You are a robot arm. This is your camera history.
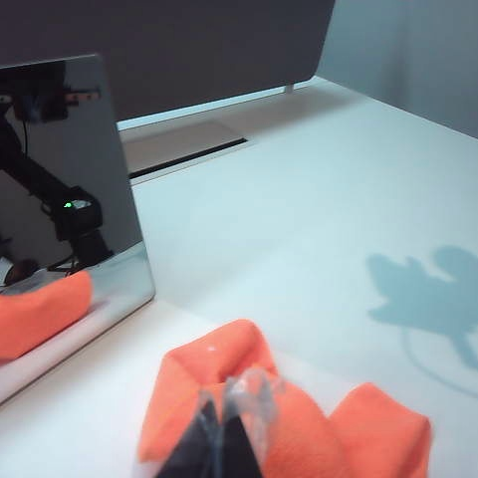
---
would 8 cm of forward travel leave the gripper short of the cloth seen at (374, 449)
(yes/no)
Yes

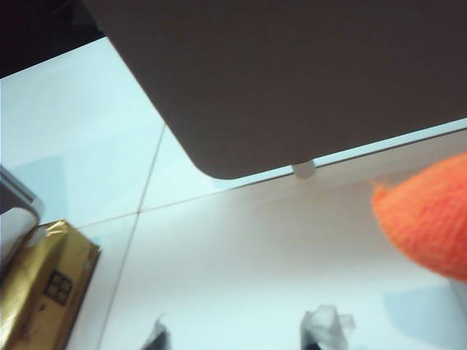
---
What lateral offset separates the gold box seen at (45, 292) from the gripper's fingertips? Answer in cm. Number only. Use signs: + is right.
-19.0

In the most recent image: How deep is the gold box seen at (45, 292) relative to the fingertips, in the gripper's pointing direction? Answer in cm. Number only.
18.2

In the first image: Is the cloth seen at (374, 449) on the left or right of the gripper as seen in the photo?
right

